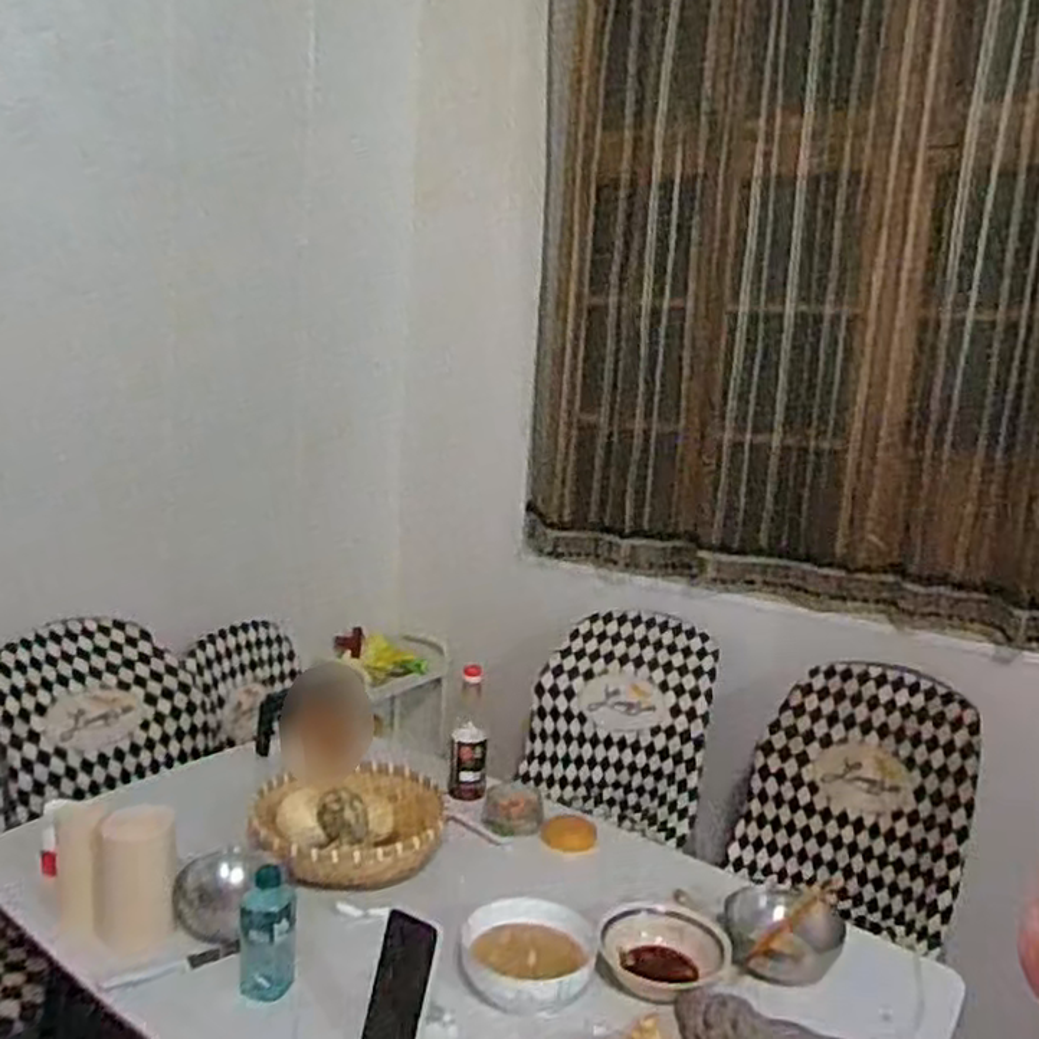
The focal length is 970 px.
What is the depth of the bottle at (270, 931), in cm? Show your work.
Edge pixels: (268, 861), (267, 1002)
Physical span ≈ 16.7 cm
Span in pixels = √((268 - 267)² + (1002 - 861)²) = 141 px
Distance = focal length · physical span / span in pixels = 970 · 16.7 / 141 = 114.9 cm
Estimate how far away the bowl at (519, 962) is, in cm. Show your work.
Edge pixels: (459, 955), (595, 955)
Physical span ≈ 16.9 cm
Span in pixels = 595 - 459 = 136 px
Distance = focal length · physical span / span in pixels = 970 · 16.9 / 136 = 120.5 cm
